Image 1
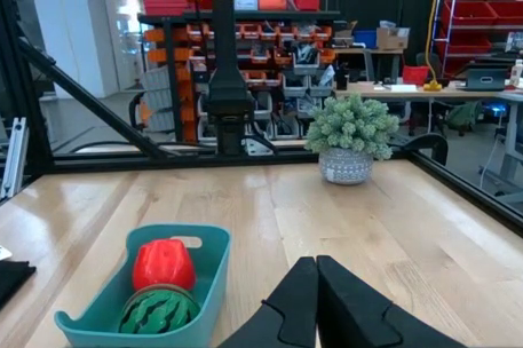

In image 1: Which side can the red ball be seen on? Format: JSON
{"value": "left"}
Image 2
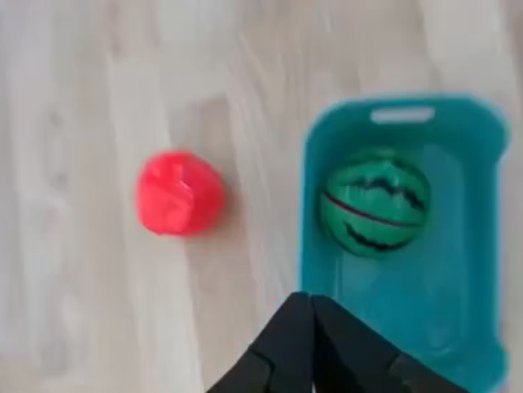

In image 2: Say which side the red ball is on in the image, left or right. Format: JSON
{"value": "left"}
